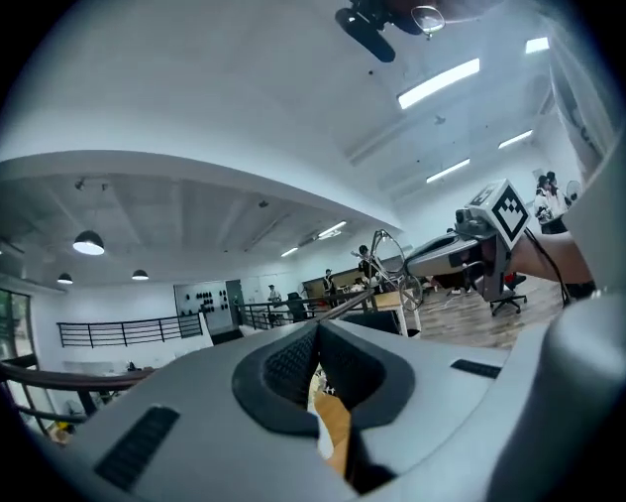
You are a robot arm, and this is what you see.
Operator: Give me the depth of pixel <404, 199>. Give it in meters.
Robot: 4.6
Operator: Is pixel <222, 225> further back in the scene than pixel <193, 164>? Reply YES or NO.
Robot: YES
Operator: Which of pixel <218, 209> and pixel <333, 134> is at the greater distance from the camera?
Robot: pixel <218, 209>
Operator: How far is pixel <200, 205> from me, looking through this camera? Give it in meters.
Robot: 3.1
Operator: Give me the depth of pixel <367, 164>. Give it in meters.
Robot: 3.2
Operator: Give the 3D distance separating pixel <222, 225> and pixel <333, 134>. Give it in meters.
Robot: 4.0
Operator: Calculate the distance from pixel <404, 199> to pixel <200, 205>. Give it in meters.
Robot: 6.2
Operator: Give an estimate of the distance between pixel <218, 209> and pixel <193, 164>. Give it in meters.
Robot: 3.2
